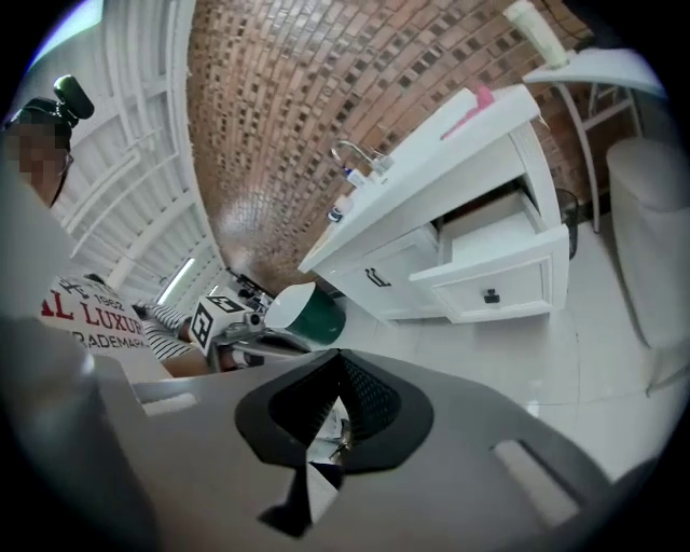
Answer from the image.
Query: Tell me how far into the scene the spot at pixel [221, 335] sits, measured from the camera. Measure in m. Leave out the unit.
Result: 0.17
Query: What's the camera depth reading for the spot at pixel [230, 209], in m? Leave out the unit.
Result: 1.80
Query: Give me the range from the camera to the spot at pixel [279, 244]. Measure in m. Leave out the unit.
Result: 1.96
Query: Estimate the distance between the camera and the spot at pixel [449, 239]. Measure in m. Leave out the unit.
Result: 0.46
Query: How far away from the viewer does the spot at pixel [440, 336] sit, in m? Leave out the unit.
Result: 0.81
